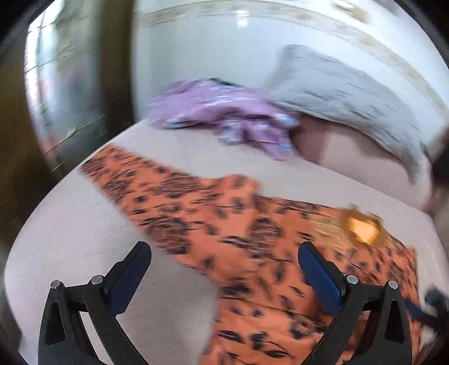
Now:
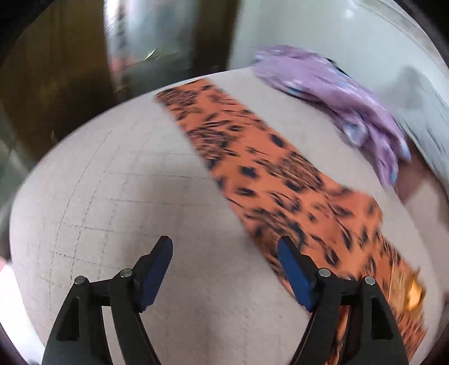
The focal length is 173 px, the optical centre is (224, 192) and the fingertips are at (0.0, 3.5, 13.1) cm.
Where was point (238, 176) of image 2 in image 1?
[133, 204]
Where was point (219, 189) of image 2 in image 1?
[123, 215]
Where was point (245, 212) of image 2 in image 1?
[140, 222]
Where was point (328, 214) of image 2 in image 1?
[206, 202]
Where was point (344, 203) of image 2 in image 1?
[218, 189]
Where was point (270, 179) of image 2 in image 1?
[155, 198]
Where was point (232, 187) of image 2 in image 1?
[130, 211]
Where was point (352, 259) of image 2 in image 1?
[231, 225]
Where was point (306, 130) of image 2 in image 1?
[189, 152]
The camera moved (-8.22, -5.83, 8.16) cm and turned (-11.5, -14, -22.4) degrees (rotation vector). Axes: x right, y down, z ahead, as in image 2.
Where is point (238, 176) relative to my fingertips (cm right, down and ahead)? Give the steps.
In image 1: (133, 204)
Lens distortion: too large to triangulate
Depth by eye ≈ 18.6 cm
Right of the camera = (x − centre x) × depth / focal length = (238 − 224) × 18.6 / 173 = 1.5 cm
Down from the camera = (y − centre y) × depth / focal length = (176 − 192) × 18.6 / 173 = -1.7 cm
Offset = (right, down, depth) − fingertips = (1.5, -1.7, 18.6) − (0.0, 3.5, 13.1) = (1.5, -5.2, 5.5) cm
Between the fingers? no
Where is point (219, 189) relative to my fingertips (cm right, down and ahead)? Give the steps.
In image 1: (123, 215)
Lens distortion: too large to triangulate
Depth by eye ≈ 17.5 cm
Right of the camera = (x − centre x) × depth / focal length = (219 − 224) × 17.5 / 173 = -0.5 cm
Down from the camera = (y − centre y) × depth / focal length = (189 − 192) × 17.5 / 173 = -0.3 cm
Offset = (right, down, depth) − fingertips = (-0.5, -0.3, 17.5) − (0.0, 3.5, 13.1) = (-0.5, -3.8, 4.4) cm
Between the fingers? no
